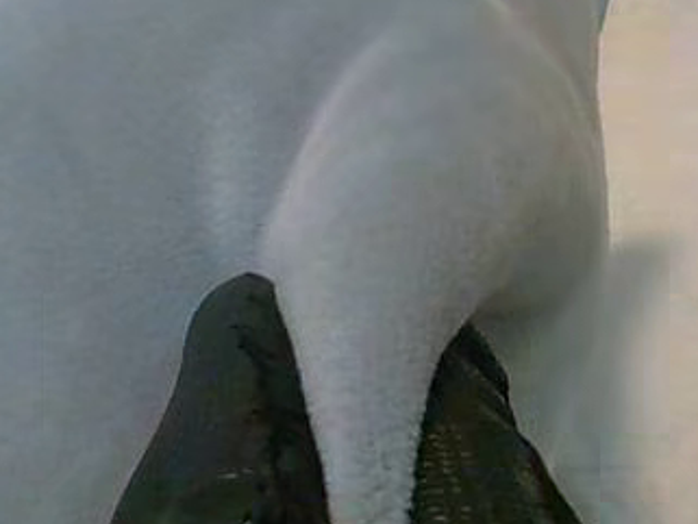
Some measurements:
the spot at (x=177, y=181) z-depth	0.11 m
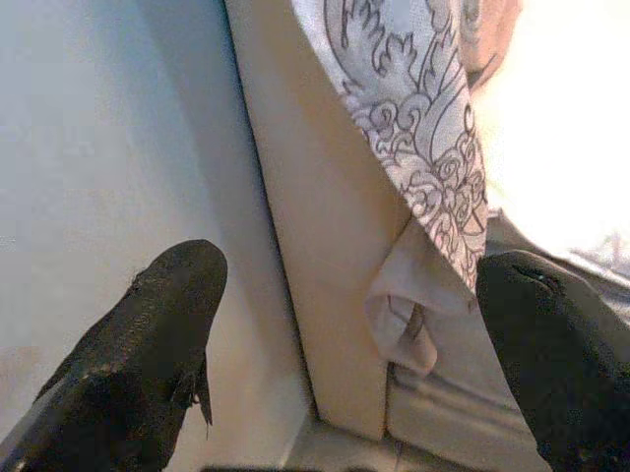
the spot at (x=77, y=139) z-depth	0.22 m
